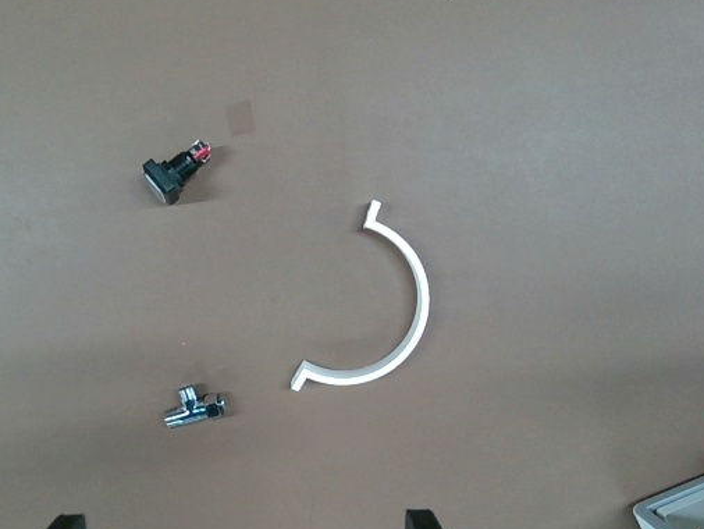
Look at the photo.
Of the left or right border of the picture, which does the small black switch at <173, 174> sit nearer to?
left
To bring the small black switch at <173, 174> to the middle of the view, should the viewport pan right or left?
left
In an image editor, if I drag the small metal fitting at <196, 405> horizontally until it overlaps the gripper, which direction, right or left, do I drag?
right
